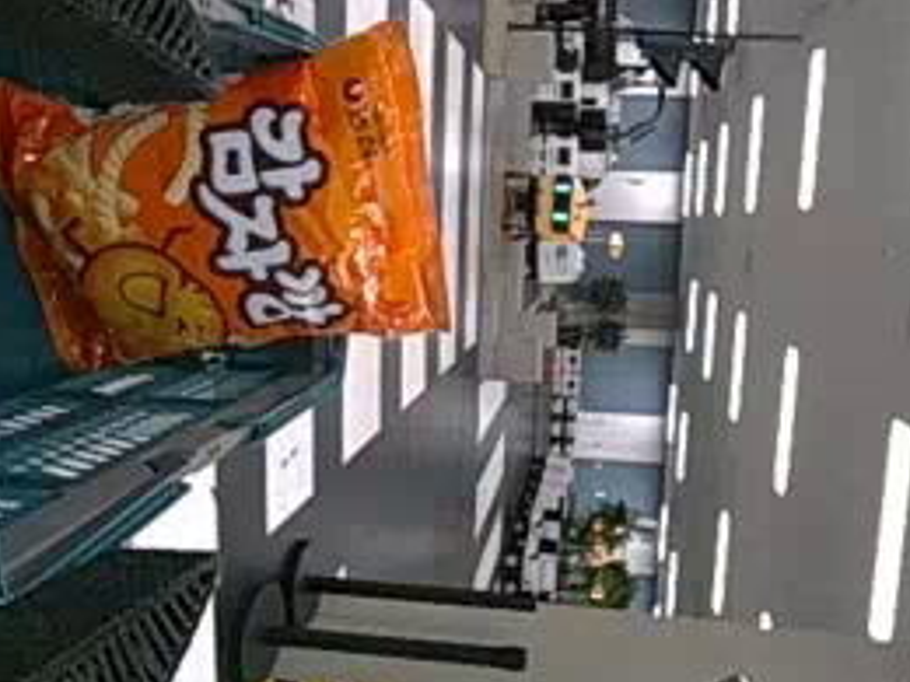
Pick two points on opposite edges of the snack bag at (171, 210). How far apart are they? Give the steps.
Actual size ~ 21.6 cm
Edge pixels: (19, 233), (427, 174)
Apparent size = sqrt((427 - 19)**2 + (233 - 174)**2) = 412 px
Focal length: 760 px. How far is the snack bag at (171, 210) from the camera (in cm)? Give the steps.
Depth = focal length * actual size / apparent size = 760 * 21.6 / 412 = 39.8 cm
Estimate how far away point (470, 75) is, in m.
5.558
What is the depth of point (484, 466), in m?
7.294
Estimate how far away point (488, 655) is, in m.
2.322
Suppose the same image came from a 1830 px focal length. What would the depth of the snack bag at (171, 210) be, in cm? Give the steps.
Depth = focal length * actual size / apparent size = 1830 * 21.6 / 412 = 95.9 cm
